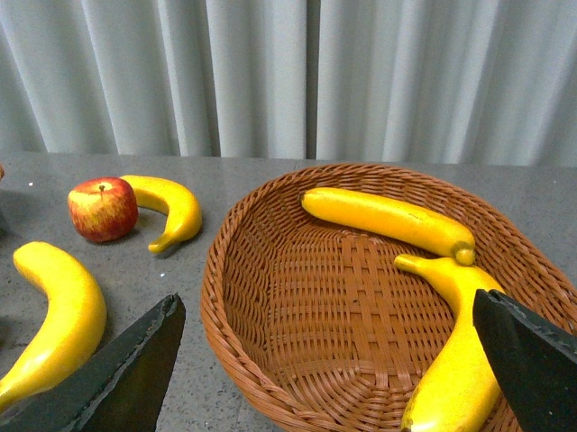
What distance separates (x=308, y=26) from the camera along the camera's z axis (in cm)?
55.0

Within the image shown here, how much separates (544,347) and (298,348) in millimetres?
209

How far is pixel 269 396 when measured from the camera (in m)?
0.168

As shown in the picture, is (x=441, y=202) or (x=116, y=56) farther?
(x=116, y=56)

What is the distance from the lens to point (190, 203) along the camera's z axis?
0.423 metres

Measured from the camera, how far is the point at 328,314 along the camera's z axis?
29.8 centimetres

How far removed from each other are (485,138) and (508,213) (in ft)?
0.710

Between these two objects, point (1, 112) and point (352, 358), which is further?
point (1, 112)

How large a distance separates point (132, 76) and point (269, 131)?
24.8 centimetres

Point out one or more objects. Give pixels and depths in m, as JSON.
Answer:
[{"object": "banana basket", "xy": [271, 361], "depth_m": 0.255}]

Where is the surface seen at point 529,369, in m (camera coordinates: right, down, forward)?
(0.054, 0.034, 0.080)

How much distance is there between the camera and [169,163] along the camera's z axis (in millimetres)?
624

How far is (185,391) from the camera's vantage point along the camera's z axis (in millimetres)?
248

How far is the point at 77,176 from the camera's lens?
1.879 ft

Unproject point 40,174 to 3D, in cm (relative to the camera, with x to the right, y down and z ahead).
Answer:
(-40.6, -7.6, 58.0)

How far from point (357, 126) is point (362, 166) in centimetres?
24.1

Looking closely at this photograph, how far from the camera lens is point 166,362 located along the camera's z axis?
3.47 inches

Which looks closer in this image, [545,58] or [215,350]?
[215,350]
